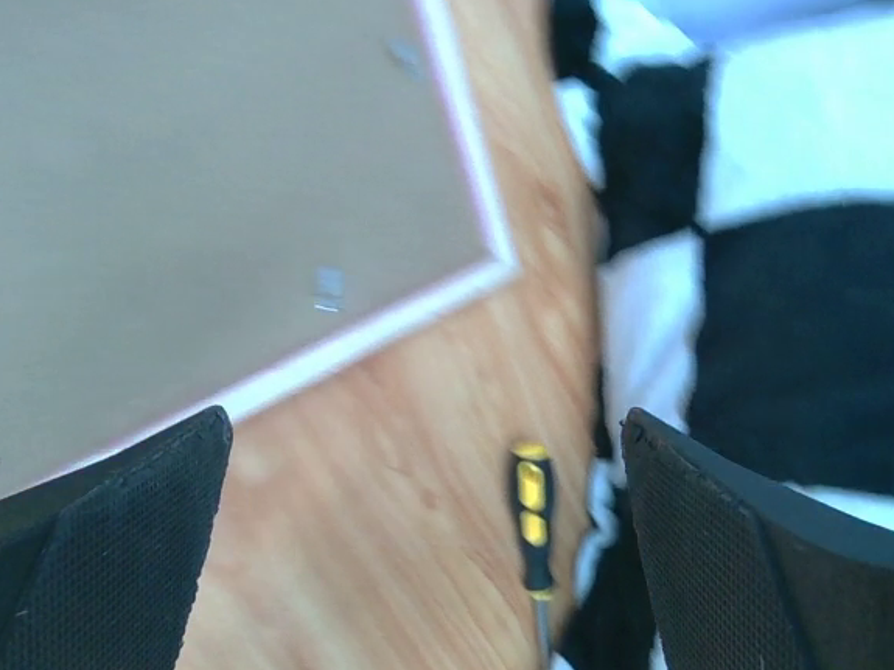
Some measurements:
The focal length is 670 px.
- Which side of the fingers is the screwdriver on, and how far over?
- 2.2in right.
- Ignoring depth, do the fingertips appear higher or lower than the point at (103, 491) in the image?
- In the image, the fingertips appear higher than the point at (103, 491).
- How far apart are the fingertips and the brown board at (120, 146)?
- About 8.5in straight-line.
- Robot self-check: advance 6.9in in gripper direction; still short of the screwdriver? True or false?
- False.
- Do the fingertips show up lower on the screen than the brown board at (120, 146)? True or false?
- True.
